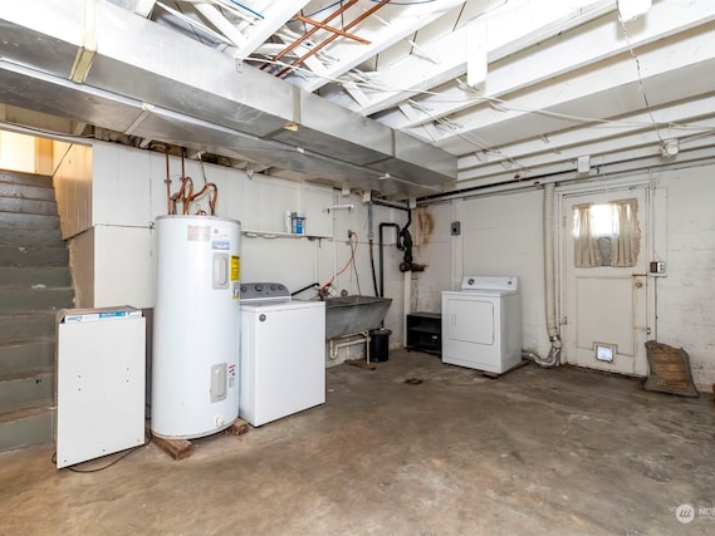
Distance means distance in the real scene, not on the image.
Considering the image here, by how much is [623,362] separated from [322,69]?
433 cm

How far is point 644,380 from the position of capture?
3833 millimetres

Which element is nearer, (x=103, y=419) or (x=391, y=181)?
(x=103, y=419)

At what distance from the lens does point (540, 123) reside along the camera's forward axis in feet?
9.67

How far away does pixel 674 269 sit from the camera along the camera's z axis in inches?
147

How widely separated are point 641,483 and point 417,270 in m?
3.96

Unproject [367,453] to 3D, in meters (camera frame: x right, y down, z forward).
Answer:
(0.07, 1.24, 2.43)

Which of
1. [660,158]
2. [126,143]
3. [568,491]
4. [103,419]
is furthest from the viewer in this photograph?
[660,158]

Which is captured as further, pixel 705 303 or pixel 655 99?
pixel 705 303

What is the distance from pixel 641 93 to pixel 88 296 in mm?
4393

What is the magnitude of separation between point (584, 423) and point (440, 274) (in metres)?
3.02

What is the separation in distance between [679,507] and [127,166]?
4.31 meters

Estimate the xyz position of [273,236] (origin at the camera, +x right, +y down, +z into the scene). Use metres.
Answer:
(-0.93, -0.35, 4.07)

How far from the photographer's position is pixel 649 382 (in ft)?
11.9

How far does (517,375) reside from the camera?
4132mm

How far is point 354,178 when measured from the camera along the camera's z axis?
3814 mm

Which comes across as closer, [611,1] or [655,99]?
[611,1]

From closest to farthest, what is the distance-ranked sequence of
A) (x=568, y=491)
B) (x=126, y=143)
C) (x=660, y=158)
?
(x=568, y=491), (x=126, y=143), (x=660, y=158)

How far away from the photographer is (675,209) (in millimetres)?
3742

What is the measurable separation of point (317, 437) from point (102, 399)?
55.7 inches

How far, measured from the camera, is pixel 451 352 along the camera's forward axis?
182 inches

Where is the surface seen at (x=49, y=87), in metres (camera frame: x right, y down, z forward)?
(-1.55, -0.91, 1.89)

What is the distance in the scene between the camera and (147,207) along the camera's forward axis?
125 inches
